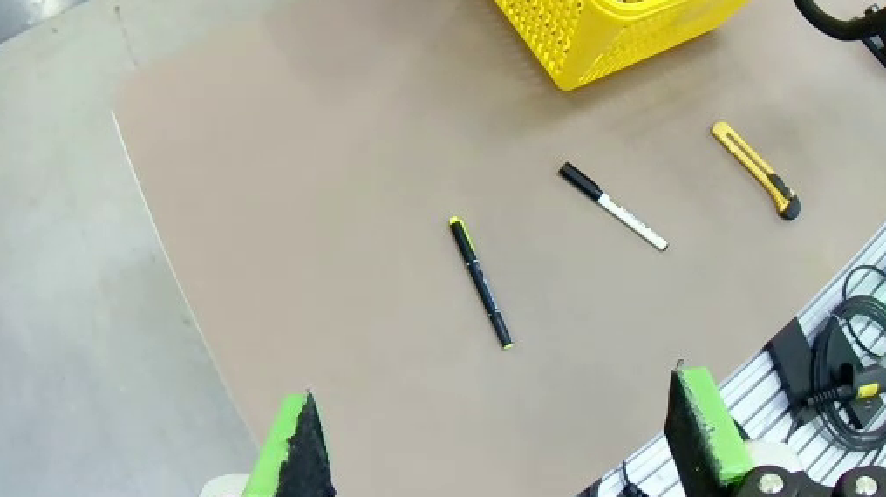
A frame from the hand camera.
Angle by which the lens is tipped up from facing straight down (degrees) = 20
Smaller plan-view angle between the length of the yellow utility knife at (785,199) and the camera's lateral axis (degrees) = 53
